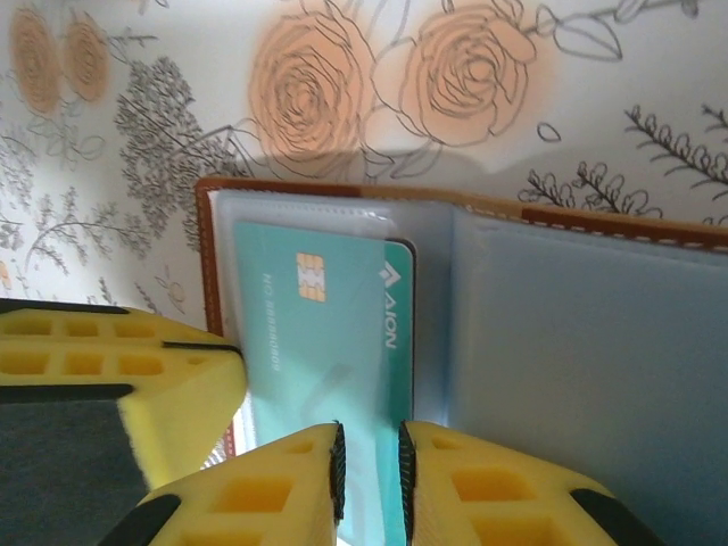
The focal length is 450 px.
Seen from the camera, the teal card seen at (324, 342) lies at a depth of 0.106 m.
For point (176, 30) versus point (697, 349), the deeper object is point (176, 30).
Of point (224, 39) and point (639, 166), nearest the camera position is point (639, 166).
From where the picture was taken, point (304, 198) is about 0.106 m away.
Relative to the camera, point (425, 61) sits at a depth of 0.092 m.
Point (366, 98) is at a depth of 0.101 m.
